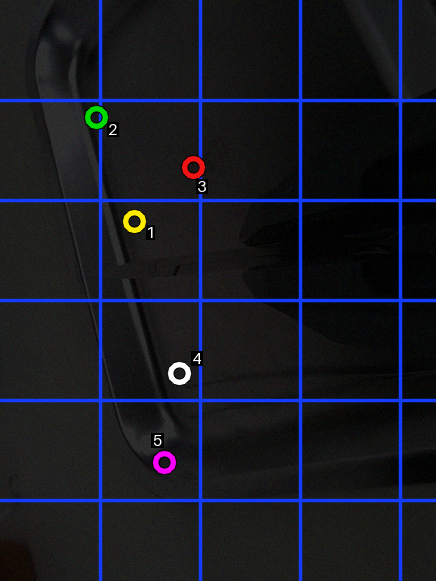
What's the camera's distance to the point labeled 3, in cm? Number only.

17.7

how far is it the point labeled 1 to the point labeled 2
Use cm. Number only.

7.9

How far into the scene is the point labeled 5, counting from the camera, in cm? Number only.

16.4

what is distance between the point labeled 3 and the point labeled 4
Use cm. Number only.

10.4

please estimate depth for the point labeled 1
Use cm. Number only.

20.4

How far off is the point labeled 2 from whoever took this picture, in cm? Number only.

22.4

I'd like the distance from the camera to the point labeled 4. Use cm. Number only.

18.2

